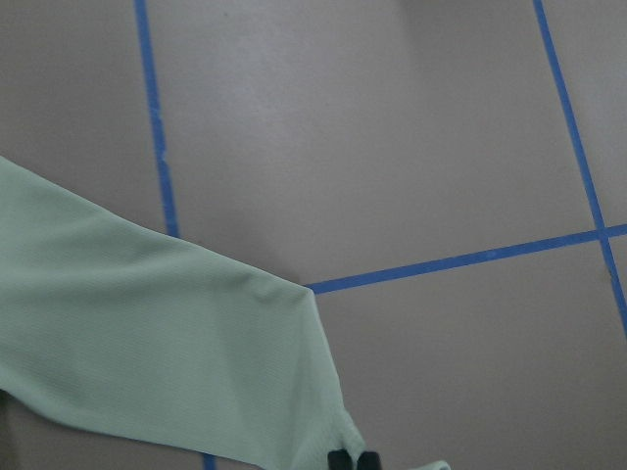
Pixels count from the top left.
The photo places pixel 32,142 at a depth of 379 mm.
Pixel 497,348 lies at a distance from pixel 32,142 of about 441 mm.
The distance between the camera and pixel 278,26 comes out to 429 mm.
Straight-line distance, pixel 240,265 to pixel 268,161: 97 mm.
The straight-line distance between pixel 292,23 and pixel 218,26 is 69 mm.
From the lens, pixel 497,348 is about 410 mm away.
